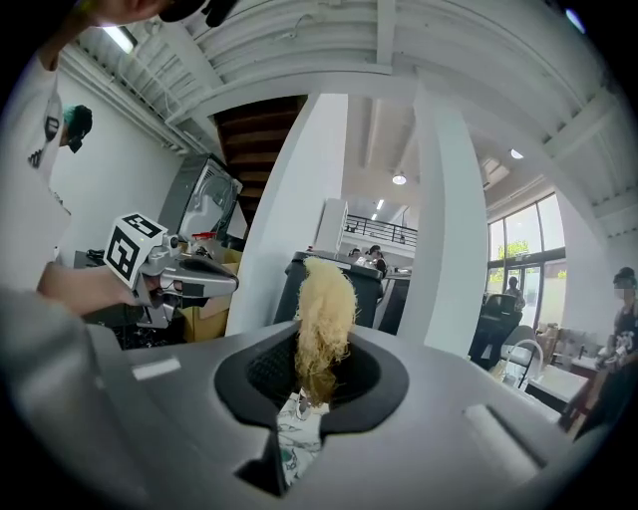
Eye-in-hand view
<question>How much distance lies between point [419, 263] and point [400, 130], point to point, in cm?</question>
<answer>Roughly 435.5 centimeters in a straight line.</answer>
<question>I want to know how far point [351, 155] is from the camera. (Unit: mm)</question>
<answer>The depth is 4479 millimeters.</answer>
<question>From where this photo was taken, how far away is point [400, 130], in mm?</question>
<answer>Close to 3019 millimeters.</answer>
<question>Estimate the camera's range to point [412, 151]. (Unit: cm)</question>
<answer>I'd estimate 333.5 centimeters.</answer>
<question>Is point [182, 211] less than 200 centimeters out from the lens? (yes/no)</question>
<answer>Yes.</answer>
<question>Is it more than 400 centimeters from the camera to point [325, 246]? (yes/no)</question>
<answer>No.</answer>
